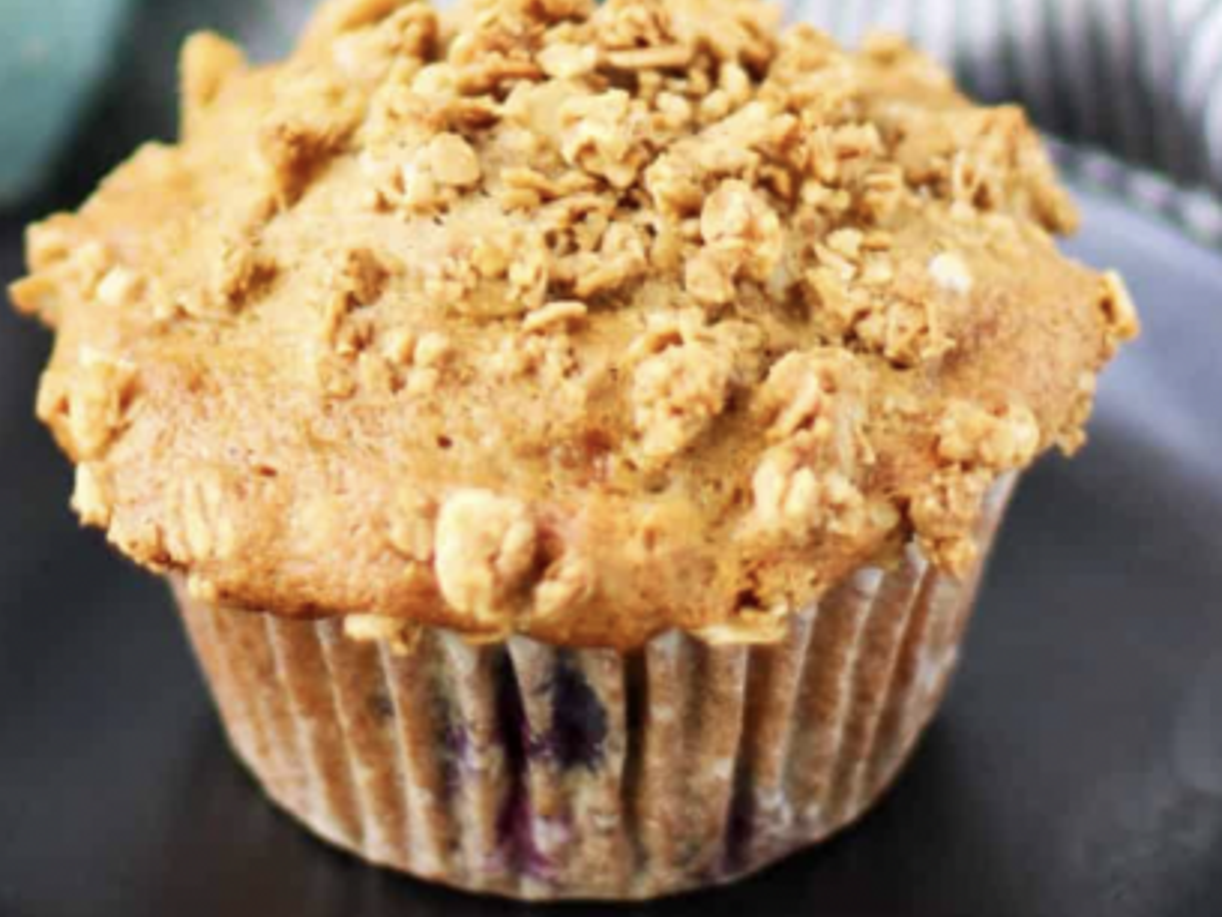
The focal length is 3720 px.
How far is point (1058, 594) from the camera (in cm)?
30.2
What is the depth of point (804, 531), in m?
0.257
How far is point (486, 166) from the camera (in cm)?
27.3
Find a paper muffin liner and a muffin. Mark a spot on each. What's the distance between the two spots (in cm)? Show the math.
Paper muffin liner: pixel (588, 735), depth ≈ 27.3 cm
Muffin: pixel (573, 415), depth ≈ 26.2 cm
Offset across the image ≈ 2.5 cm
Depth offset = 27.3 - 26.2 = 1.1 cm
Distance = √(offset across the image² + depth offset²) = √(2.5² + 1.1²) = 2.7 cm
